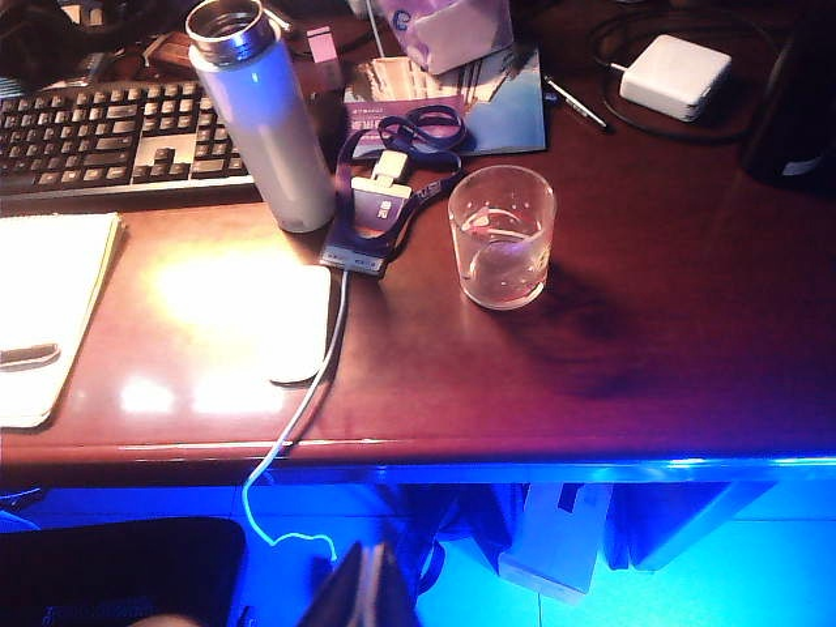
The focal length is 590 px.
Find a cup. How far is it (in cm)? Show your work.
Pixel: (500, 208)
Edge pixels: (502, 165), (502, 308)
Apparent span = 308 - 165 = 143 px
Actual span: about 11.5 cm
Distance = focal length * actual span / apparent span = 590 * 11.5 / 143 = 47.4 cm
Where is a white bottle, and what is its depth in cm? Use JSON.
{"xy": [239, 58], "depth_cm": 41.6}
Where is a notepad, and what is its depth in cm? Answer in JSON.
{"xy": [56, 257], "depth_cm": 56.6}
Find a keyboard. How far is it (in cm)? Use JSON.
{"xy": [114, 137], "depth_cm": 61.9}
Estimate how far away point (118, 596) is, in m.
0.68
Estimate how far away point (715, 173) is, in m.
0.55
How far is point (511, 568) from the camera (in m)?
1.13
